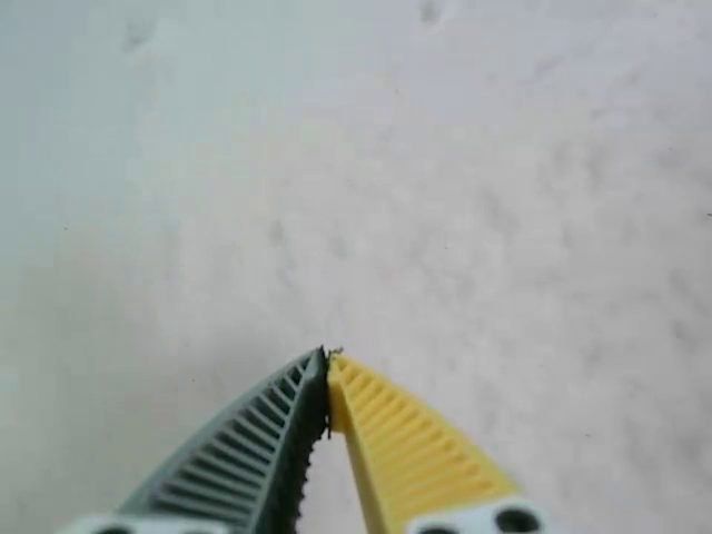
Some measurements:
How far is the surface at (543, 300) away from the surface at (353, 166)? Answer in m. Roughly is fine. 0.09
The surface at (611, 199) to the surface at (209, 267), how far? Answer in m. Roughly is fine. 0.15
Camera distance of the surface at (530, 266)? Answer in m. Roughly is fine. 0.17
how far away is the surface at (353, 166) from the camera in this shot
Answer in m. Roughly is fine. 0.20
How far away does the surface at (556, 294) sit from the point where this was shot? Answer in m. Roughly is fine. 0.17
Which of these two is further from the camera: the surface at (209, 267), the surface at (502, 270)? surface at (209, 267)
Now find how far the surface at (502, 270) is from the surface at (530, 266). Answer in m. Roughly is fine. 0.01
I need to know: is the surface at (611, 199) over 0.4 m from the camera? No.
